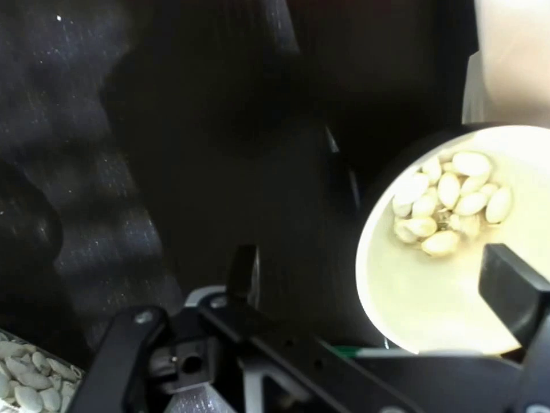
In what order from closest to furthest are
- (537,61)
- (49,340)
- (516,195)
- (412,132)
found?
(537,61) → (516,195) → (412,132) → (49,340)

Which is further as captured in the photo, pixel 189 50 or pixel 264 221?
pixel 264 221

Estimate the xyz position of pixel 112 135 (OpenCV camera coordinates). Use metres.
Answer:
(-0.083, -0.037, 0.220)

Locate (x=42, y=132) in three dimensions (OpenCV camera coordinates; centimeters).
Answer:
(-11.7, -3.7, 21.8)

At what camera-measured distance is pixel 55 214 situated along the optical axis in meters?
0.237

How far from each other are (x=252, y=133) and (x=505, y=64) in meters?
0.120

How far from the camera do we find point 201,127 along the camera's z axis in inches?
8.62

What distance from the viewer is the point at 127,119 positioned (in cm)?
21.6

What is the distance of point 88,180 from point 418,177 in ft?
0.565

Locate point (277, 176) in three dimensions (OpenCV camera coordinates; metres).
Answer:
(0.002, -0.017, 0.231)

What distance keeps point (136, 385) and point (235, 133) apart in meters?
0.154

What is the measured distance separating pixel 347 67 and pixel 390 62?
0.85 inches

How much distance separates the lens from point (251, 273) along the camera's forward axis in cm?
13.5

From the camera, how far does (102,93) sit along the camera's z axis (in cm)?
21.1

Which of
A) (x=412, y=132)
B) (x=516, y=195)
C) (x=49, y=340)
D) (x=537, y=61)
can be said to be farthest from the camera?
(x=49, y=340)

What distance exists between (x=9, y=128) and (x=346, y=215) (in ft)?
0.597

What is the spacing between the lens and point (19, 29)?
0.653ft

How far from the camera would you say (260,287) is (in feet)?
0.856

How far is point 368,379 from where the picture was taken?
0.076 metres

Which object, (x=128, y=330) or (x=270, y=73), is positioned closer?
(x=128, y=330)

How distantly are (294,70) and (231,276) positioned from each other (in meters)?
0.120

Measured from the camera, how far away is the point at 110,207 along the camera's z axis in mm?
236

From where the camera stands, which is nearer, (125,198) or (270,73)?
(270,73)
